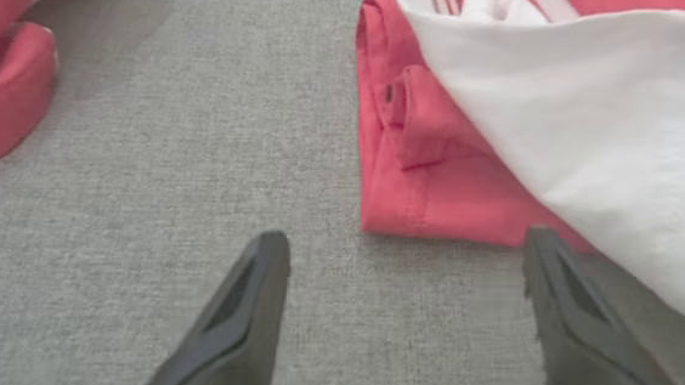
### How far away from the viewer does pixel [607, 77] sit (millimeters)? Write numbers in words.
One hundred forty-nine millimetres

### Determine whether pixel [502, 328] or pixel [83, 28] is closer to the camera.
Pixel [502, 328]

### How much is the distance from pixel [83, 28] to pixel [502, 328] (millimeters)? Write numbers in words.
Two hundred millimetres

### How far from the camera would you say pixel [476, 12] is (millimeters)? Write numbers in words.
One hundred seventy-eight millimetres

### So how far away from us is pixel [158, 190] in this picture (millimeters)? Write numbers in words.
One hundred eighty-nine millimetres

